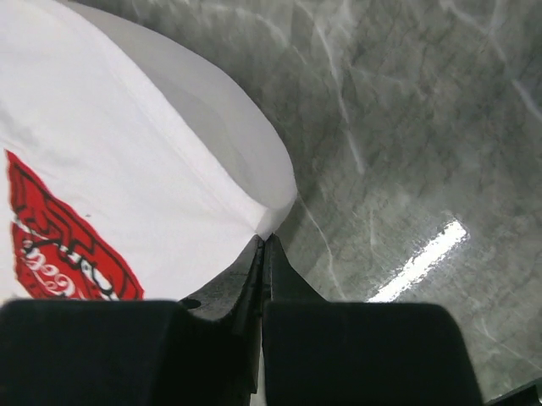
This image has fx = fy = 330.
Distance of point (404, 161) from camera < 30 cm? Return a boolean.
true
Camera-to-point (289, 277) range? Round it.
Estimated at 9 cm.
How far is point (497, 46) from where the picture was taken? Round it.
Roughly 14 cm.
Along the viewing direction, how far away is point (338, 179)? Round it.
Approximately 19 cm.
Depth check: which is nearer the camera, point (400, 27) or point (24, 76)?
It looks like point (400, 27) is nearer.
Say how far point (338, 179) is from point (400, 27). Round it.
Approximately 8 cm.
